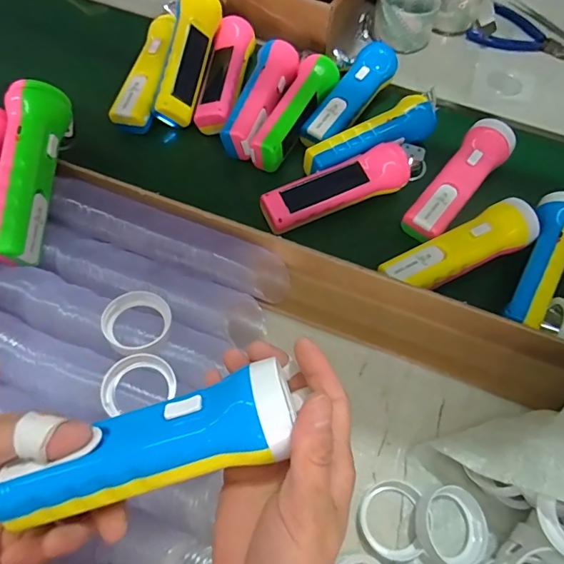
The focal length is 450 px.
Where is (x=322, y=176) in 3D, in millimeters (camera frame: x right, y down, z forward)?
(42, -110, 467)

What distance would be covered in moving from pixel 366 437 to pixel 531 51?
1.966 ft

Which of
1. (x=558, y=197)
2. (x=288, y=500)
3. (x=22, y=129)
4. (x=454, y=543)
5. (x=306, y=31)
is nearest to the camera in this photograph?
(x=288, y=500)

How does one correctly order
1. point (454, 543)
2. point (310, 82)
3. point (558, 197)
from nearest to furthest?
point (454, 543), point (558, 197), point (310, 82)

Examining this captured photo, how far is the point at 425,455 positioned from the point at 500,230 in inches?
8.99

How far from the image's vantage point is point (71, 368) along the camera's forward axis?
0.358 meters

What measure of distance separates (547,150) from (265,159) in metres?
0.355

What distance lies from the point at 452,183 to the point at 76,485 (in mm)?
429

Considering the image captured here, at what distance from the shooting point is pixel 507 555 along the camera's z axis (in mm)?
316

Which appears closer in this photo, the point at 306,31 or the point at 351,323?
the point at 351,323

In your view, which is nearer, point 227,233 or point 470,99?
point 227,233

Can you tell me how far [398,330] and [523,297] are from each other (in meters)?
0.119

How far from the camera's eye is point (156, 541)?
0.317 metres

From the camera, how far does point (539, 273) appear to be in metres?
0.427

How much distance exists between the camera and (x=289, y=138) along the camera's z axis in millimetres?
522

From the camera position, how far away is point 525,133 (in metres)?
0.563

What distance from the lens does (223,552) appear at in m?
0.238

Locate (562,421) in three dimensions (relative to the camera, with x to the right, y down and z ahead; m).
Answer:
(0.195, 0.097, 0.313)

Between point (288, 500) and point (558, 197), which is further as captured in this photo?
point (558, 197)

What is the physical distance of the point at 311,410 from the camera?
0.711 feet

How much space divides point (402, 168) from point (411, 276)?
13.4 cm

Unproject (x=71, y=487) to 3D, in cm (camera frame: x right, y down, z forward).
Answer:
(-10.8, 10.5, 23.0)

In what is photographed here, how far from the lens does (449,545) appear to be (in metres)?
0.343
